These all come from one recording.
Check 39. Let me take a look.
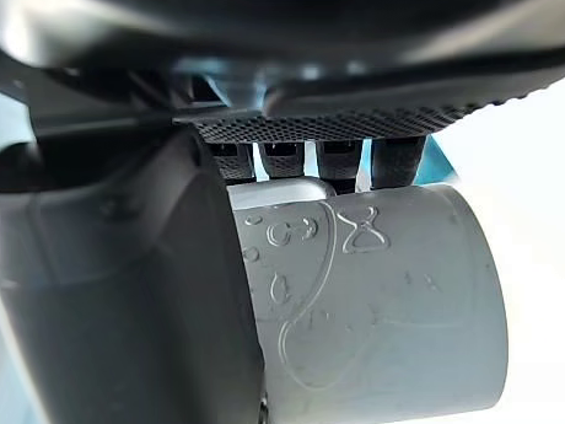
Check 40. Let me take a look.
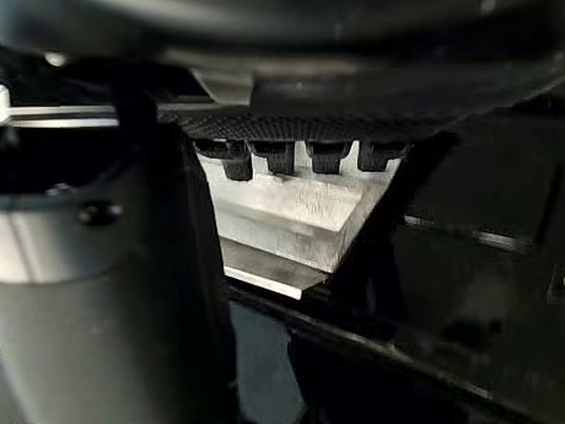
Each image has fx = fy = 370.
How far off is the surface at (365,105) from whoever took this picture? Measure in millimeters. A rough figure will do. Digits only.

63

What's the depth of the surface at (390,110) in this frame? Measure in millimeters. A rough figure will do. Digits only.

65

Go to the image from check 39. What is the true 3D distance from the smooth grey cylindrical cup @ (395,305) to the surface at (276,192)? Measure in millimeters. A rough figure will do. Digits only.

59

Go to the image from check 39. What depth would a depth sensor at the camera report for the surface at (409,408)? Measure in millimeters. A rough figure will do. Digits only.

85

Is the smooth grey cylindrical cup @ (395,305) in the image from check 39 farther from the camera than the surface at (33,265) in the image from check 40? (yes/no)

Yes.

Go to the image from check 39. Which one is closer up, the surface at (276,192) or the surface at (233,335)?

surface at (233,335)

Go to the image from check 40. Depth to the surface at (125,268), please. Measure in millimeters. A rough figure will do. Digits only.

50

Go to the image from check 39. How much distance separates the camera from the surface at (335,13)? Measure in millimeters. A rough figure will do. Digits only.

47

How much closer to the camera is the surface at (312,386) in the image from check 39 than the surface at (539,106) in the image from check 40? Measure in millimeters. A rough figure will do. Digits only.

89

